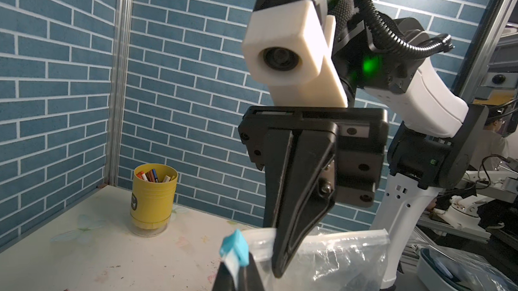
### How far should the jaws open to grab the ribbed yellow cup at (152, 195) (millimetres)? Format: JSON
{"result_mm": 101}

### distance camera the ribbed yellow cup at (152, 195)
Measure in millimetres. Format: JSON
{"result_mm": 536}

